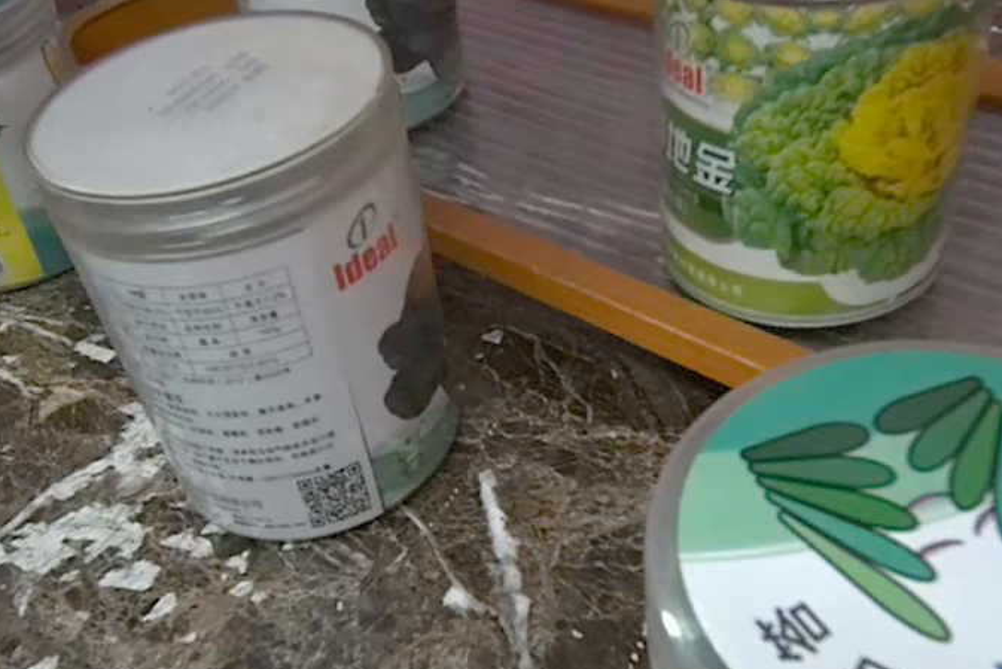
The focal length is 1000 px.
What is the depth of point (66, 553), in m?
0.278
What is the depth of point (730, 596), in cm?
13.6
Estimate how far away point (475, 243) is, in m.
0.319
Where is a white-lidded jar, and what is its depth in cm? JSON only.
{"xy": [227, 176], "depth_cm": 20.4}
